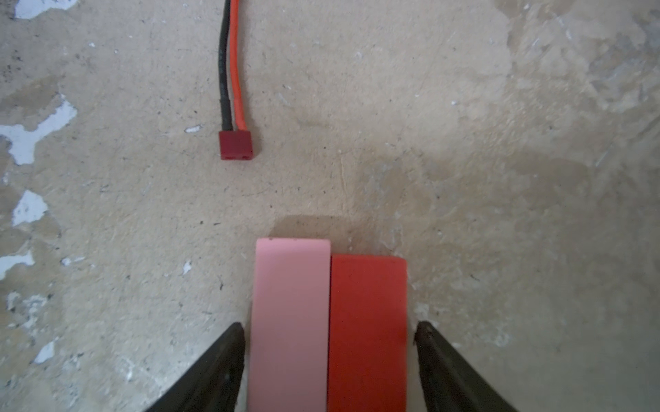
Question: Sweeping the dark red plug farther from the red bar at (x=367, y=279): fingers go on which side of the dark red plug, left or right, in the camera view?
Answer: Right

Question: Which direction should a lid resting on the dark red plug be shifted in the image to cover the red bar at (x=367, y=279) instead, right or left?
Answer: Right

